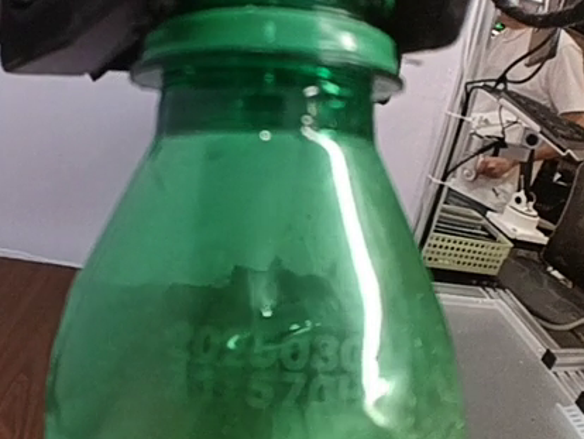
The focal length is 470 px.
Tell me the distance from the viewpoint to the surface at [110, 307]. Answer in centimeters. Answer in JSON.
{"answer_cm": 6}
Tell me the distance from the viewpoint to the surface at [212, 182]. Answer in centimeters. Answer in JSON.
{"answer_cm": 6}
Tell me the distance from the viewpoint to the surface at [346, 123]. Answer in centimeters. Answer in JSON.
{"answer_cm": 7}
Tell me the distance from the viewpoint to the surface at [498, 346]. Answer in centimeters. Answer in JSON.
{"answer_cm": 74}
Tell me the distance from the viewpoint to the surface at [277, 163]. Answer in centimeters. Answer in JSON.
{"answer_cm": 6}
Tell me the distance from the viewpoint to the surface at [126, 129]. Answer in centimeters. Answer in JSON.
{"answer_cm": 67}
